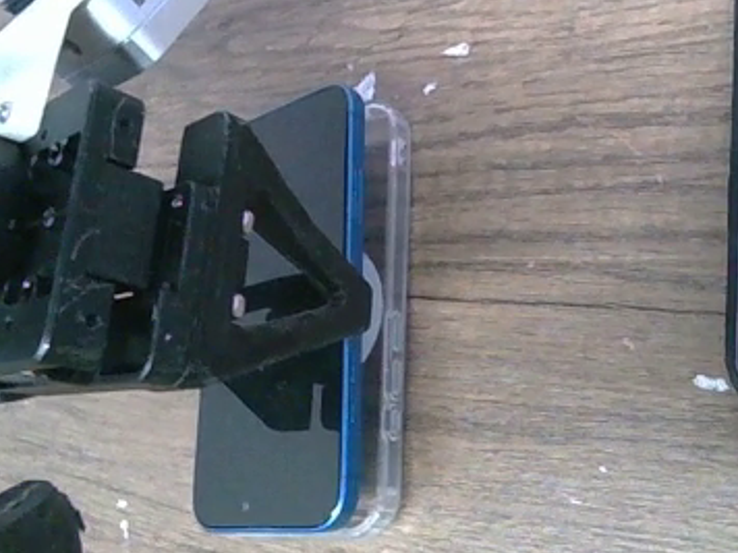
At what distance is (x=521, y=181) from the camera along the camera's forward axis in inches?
10.40

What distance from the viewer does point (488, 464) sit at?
0.813 ft

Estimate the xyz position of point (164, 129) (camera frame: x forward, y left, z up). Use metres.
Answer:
(0.371, 0.091, 0.066)

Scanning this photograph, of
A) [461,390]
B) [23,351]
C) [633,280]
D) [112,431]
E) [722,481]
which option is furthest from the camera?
[112,431]

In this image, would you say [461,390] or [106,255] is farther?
[461,390]

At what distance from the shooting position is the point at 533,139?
0.870 ft

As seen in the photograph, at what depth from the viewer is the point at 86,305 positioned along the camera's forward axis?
0.175 metres

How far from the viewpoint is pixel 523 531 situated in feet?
0.776

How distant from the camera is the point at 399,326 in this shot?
0.272 m

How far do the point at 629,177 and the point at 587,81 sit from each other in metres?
0.038

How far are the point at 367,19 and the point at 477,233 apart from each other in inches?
4.25

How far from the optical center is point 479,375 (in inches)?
10.08

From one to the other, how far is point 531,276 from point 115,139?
0.132 meters

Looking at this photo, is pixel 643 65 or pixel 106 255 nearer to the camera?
pixel 106 255

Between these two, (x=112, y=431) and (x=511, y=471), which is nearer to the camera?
(x=511, y=471)

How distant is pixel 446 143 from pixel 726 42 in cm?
9.8

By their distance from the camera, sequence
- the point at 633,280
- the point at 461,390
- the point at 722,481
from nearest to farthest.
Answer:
the point at 722,481
the point at 633,280
the point at 461,390

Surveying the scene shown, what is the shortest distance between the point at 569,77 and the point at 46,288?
0.173 m

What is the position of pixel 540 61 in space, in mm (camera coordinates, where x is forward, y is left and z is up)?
(271, -59, 74)

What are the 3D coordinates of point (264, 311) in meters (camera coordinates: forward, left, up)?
(0.280, 0.035, -0.012)

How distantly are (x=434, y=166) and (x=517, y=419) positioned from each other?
94mm

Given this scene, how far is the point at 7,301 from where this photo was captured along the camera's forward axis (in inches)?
7.42

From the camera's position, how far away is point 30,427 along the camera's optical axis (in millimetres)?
371
